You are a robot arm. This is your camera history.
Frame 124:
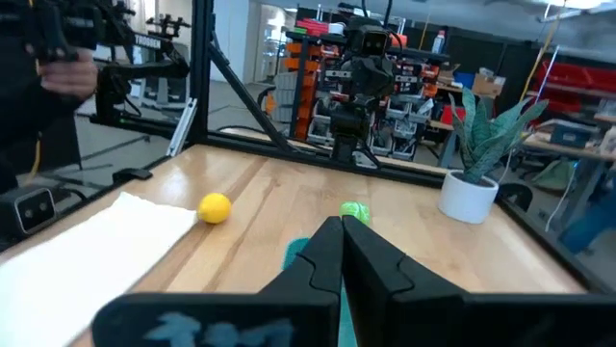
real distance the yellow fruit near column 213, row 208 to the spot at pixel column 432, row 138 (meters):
3.2
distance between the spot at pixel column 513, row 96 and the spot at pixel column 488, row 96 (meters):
0.5
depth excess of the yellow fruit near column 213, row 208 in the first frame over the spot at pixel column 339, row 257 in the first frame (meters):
0.3
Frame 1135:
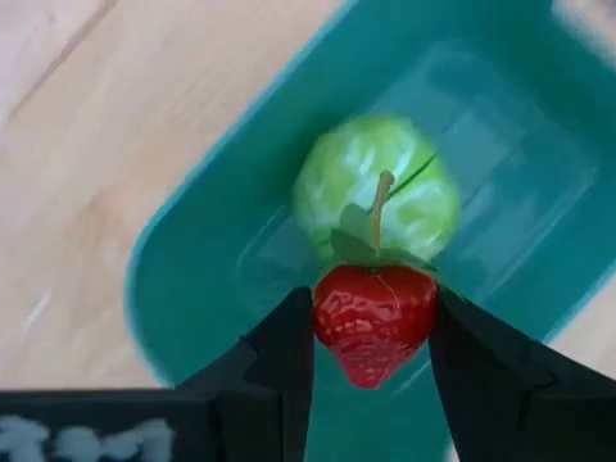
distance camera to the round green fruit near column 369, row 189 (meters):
0.1
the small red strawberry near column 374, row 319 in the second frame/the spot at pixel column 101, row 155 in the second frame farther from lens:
spot at pixel column 101, row 155 in the second frame
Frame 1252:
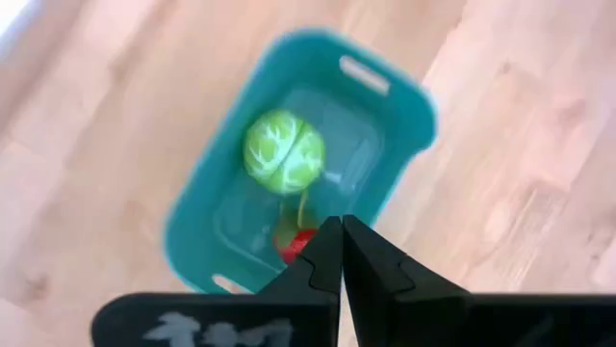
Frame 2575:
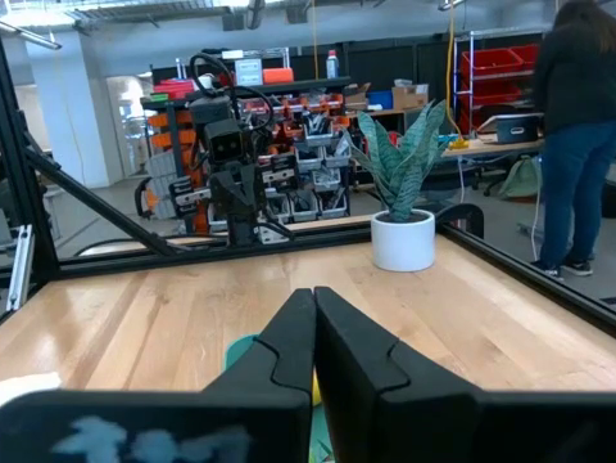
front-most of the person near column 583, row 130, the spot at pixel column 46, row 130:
person near column 583, row 130
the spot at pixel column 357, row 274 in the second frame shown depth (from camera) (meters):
0.1
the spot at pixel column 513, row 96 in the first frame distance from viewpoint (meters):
3.3
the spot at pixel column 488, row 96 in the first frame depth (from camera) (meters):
3.0
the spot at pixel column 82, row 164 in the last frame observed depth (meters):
4.1
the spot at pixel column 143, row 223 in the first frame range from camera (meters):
0.4
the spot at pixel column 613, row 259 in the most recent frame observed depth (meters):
2.4
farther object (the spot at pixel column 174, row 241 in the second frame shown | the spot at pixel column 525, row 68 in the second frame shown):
spot at pixel column 525, row 68 in the second frame shown
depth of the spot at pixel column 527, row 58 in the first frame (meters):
3.3
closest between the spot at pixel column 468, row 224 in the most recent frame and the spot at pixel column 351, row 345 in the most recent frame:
spot at pixel column 351, row 345 in the most recent frame
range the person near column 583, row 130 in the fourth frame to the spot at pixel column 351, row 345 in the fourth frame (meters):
2.3
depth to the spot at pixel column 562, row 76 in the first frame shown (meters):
3.2
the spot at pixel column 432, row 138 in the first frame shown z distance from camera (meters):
3.3
